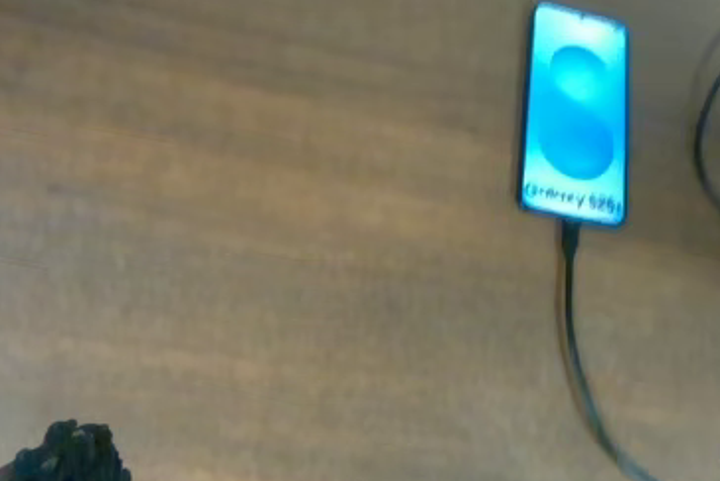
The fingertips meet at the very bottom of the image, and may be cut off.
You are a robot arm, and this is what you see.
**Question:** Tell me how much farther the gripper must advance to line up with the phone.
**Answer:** roughly 13.1 inches

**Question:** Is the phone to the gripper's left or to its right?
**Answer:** right

